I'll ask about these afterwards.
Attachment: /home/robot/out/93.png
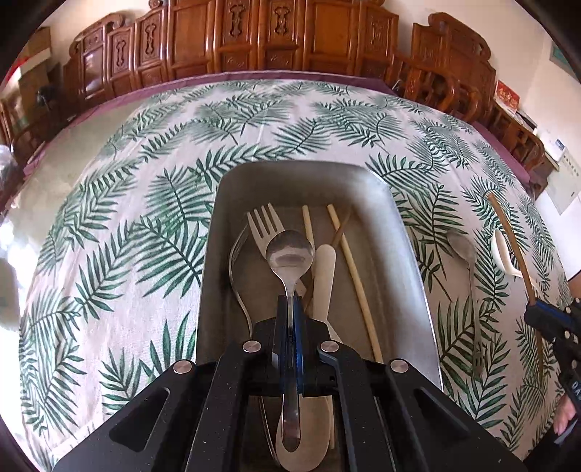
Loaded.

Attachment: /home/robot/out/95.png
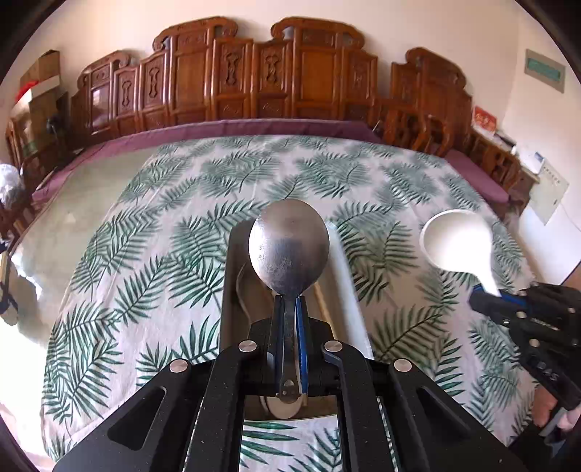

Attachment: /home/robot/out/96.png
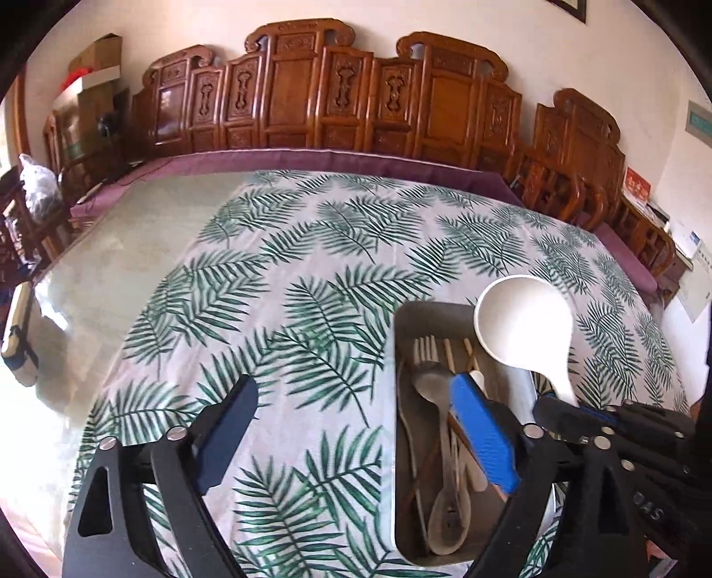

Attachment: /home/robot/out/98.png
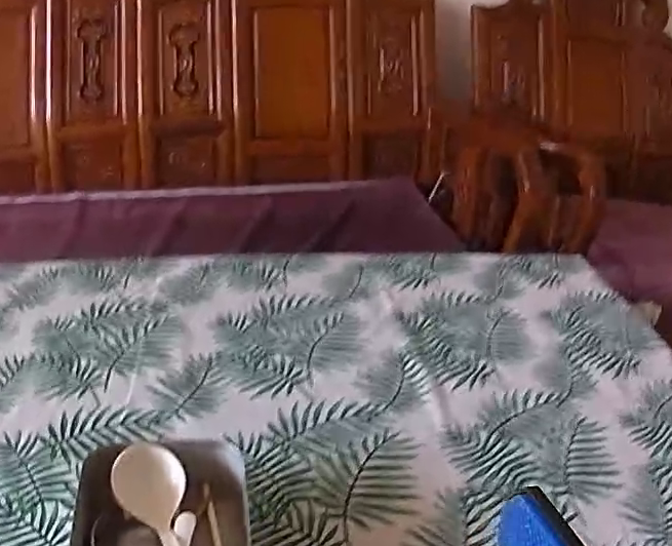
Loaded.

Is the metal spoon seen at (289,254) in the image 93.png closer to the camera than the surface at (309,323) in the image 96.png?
yep
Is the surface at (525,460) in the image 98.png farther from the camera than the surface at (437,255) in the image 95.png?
yep
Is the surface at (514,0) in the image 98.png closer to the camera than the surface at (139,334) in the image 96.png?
nope
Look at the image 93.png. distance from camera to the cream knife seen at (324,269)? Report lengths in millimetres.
150 millimeters
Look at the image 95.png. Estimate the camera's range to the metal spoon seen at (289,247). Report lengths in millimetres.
113 millimeters
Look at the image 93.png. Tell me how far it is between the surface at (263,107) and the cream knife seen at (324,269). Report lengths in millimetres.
313 millimeters
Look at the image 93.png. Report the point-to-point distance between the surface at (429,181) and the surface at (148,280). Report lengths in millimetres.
341 millimeters
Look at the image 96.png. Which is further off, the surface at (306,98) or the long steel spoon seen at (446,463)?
the surface at (306,98)
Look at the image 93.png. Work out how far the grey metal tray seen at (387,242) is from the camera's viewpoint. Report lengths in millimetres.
152 millimeters
